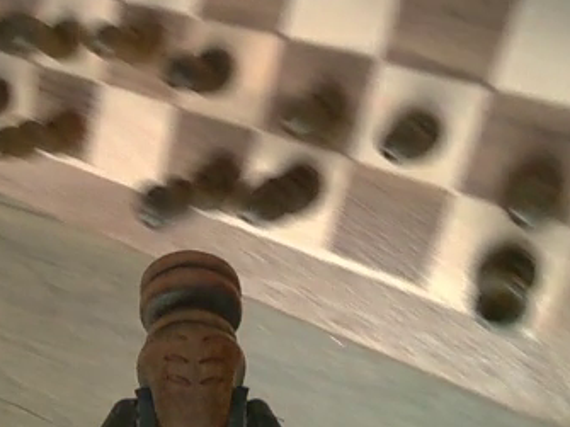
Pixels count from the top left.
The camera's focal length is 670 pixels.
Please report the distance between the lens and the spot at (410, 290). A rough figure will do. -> 21 cm
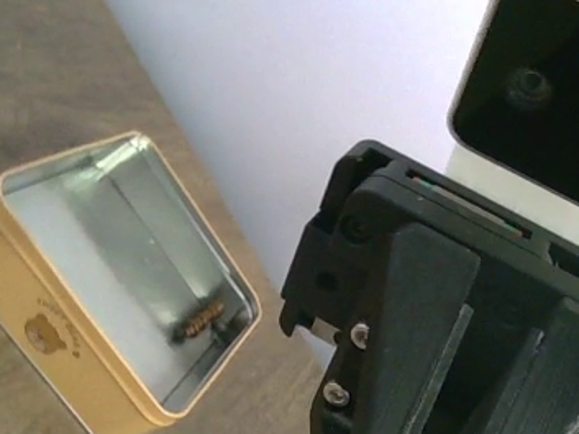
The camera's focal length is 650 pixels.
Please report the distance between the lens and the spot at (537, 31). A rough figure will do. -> 11 cm
